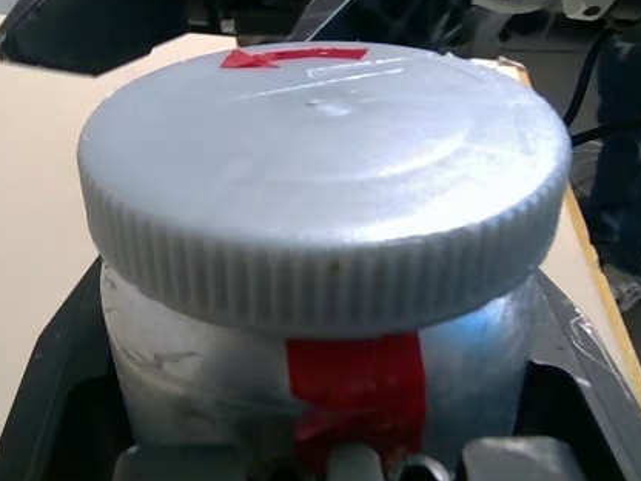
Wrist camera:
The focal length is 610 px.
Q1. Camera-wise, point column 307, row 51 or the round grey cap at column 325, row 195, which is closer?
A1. The round grey cap at column 325, row 195.

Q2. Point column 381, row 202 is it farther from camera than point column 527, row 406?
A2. No.

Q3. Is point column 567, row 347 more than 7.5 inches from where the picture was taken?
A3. No.

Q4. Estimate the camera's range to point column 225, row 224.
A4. 2.4 inches.

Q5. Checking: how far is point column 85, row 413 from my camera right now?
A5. 3.1 inches.

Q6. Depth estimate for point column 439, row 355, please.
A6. 2.8 inches.

